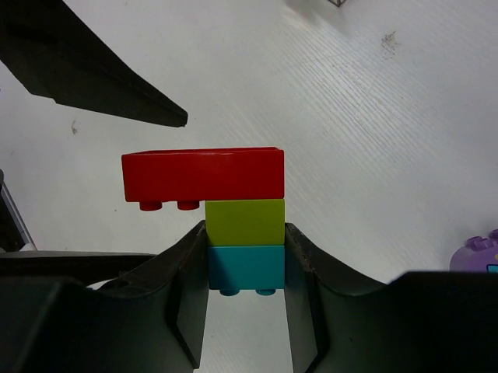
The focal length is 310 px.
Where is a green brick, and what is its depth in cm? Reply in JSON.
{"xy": [237, 221], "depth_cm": 12.4}
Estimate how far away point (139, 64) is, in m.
0.34
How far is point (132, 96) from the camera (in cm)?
14.0
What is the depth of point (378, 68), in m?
0.25
